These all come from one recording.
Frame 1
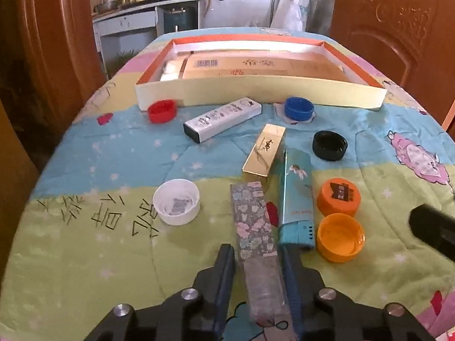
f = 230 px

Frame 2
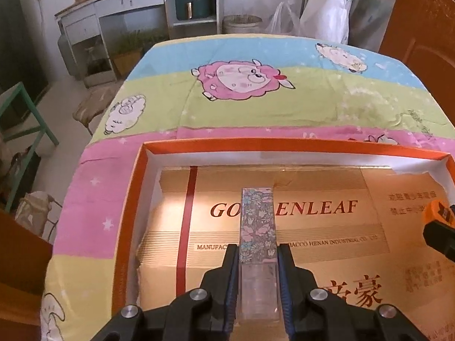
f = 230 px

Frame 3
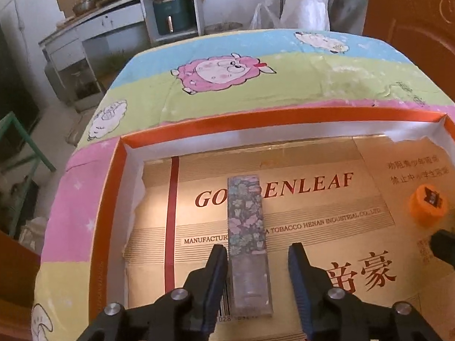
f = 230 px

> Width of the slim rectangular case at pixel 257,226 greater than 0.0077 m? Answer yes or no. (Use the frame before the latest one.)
Yes.
